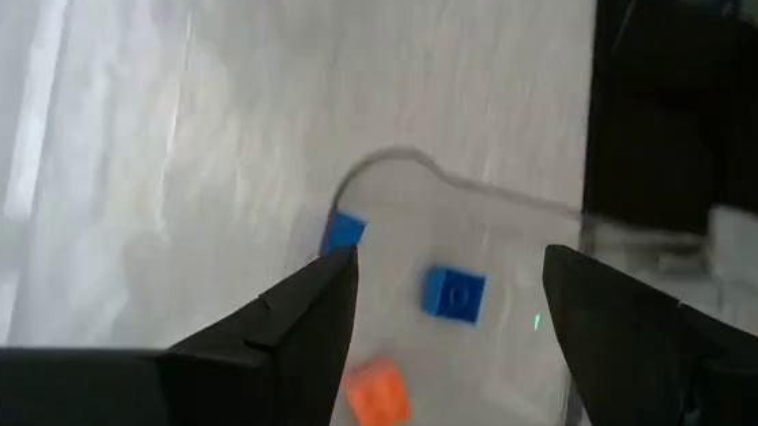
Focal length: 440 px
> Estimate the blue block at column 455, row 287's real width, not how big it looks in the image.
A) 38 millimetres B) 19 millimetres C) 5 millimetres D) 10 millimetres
A
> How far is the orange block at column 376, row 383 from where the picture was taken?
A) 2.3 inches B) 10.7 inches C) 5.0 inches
B
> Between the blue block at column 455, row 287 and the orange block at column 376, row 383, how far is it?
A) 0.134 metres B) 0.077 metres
B
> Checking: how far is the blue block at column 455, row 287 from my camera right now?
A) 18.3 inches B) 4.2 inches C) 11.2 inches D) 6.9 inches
C
